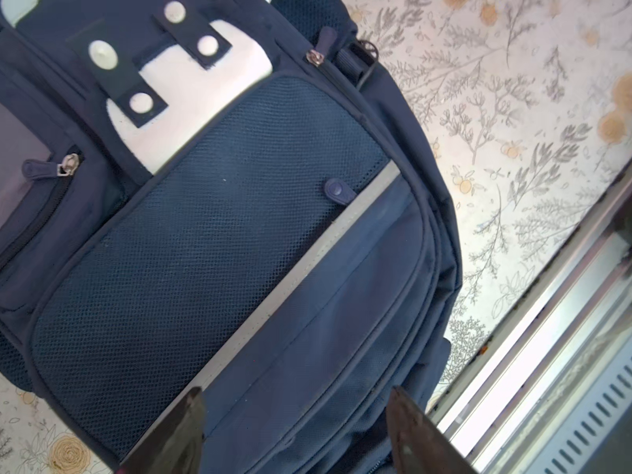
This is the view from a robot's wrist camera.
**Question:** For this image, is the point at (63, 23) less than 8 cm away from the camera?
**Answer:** No

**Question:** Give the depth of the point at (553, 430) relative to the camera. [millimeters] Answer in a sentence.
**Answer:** Relative to the camera, the point at (553, 430) sits at a depth of 261 mm.

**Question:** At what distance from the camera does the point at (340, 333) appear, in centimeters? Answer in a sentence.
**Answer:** The point at (340, 333) sits 15.4 cm from the camera.

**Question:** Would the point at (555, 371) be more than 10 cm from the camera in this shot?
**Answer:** Yes

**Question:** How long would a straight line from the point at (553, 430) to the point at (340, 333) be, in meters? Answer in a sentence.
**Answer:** The actual distance between the point at (553, 430) and the point at (340, 333) is close to 0.266 m.

